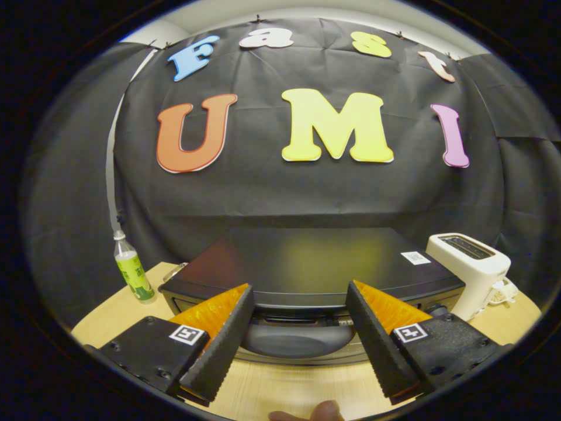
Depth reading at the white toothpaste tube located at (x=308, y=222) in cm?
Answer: I don't see the white toothpaste tube anywhere in the frame.
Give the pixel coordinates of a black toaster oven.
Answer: (x=318, y=260)
